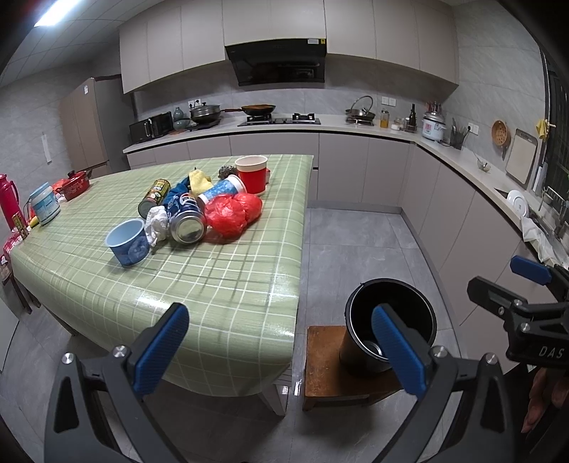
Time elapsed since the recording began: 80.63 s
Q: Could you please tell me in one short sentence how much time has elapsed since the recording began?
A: 80.63 seconds have elapsed since the recording began.
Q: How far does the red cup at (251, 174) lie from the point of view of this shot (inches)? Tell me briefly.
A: About 17.4 in.
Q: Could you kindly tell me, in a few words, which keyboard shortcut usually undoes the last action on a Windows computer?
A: Ctrl + Z
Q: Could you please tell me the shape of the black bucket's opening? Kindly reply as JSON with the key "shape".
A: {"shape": "round"}
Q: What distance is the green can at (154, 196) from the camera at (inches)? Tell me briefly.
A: 16.8 in.
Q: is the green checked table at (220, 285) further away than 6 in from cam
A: yes
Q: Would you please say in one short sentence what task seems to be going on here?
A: The robot arms seem to be clearing cans, cups and other litter from the table into a bin.
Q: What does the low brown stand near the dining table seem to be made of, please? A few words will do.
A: Brown wood
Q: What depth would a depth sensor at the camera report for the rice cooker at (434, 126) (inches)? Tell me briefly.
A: Roughly 53.8 in from the viewpoint.
